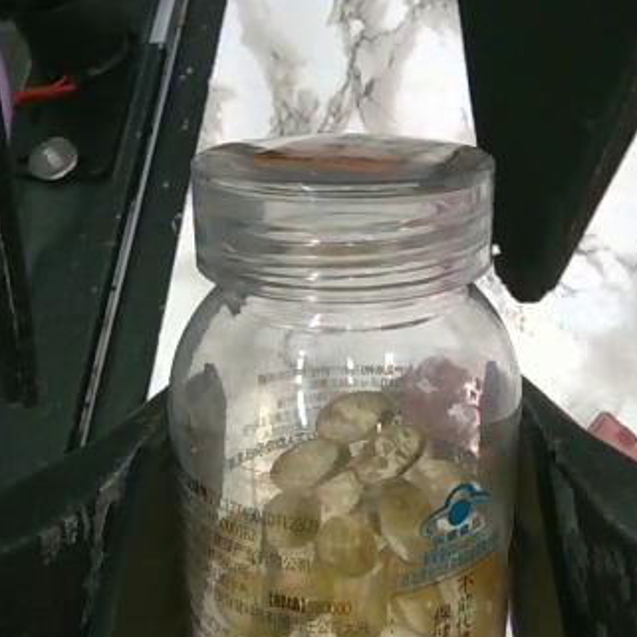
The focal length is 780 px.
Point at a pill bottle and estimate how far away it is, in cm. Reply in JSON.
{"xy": [348, 385], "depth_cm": 9.2}
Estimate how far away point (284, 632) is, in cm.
9.8
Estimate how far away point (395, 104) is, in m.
0.47
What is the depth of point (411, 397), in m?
0.09
